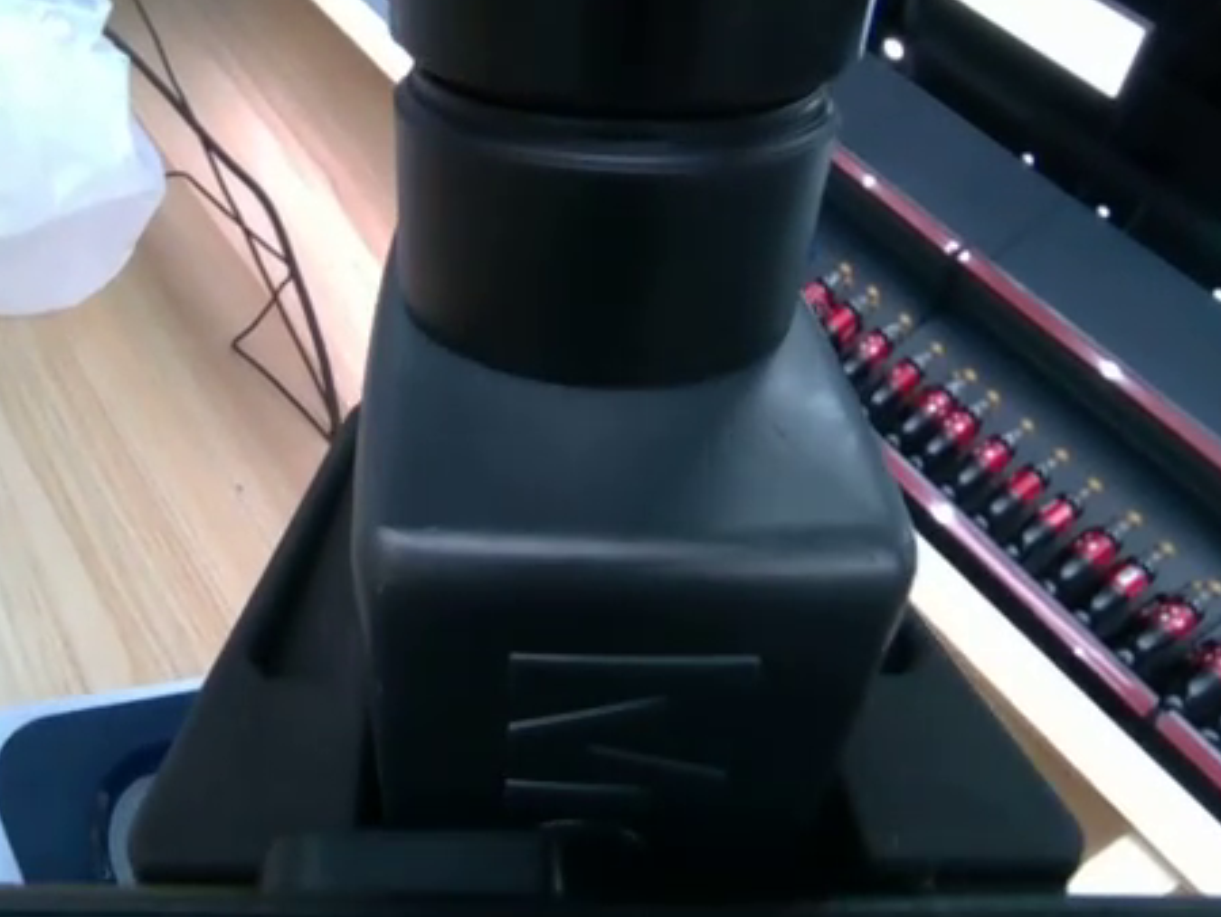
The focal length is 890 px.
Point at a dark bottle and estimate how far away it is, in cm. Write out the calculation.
Pixel: (1054, 516)
Edge pixels: (1014, 558), (1095, 478)
Size in pixels = sqrt((1095 - 1014)^2 + (558 - 478)^2) = 114 px
Actual size ≈ 20.6 cm
Depth = focal length * actual size / size in pixels = 890 * 20.6 / 114 = 160.8 cm
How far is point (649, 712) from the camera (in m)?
0.059
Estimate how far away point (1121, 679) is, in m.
1.425
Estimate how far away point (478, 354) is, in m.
0.062
